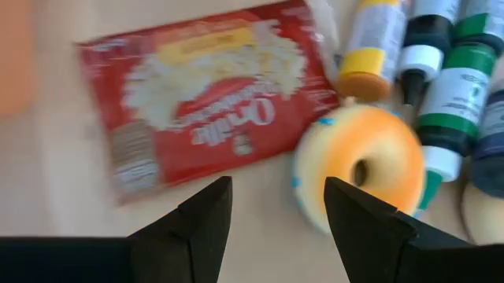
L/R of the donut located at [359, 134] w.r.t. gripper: right
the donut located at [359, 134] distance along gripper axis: 0.047 meters
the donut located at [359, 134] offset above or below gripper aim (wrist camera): up 0.010 meters
